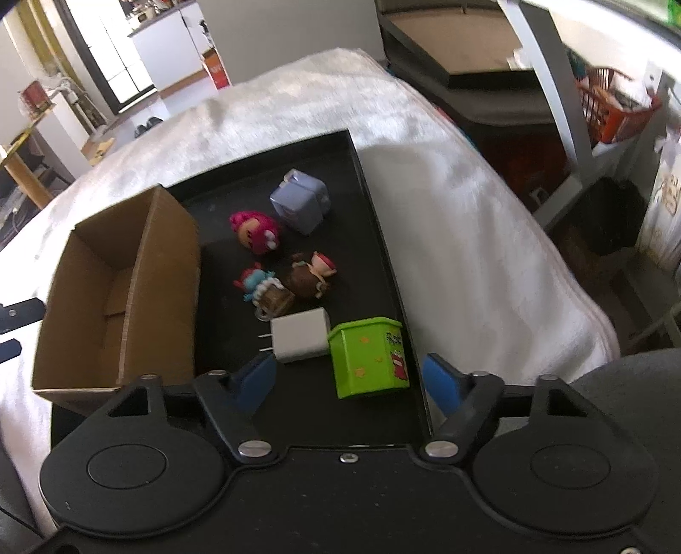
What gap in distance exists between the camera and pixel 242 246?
31.2 cm

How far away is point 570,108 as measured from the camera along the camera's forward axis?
0.298 meters

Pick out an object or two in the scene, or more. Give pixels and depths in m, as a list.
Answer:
- purple cube (300, 205): 0.273 m
- green box (370, 358): 0.195 m
- black tray (383, 256): 0.265 m
- white charger (300, 339): 0.235 m

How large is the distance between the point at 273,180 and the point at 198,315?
0.583 feet

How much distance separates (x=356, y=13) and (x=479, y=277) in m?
1.576

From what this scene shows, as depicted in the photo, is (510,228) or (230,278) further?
(230,278)

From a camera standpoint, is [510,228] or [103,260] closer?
[510,228]

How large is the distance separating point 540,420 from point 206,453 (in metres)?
0.075

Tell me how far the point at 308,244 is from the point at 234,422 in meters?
0.243

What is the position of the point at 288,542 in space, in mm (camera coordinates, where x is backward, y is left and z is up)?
(-34, 9, -39)

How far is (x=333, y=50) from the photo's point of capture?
0.572m

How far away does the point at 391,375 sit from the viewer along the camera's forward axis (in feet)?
0.618

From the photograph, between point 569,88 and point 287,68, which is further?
point 287,68

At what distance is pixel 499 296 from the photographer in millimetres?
231

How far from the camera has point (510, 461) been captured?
49mm

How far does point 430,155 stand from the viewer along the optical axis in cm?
32.5

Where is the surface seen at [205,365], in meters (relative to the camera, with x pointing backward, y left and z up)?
(-0.252, 0.126, -0.074)

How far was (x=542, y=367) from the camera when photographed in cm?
19.4
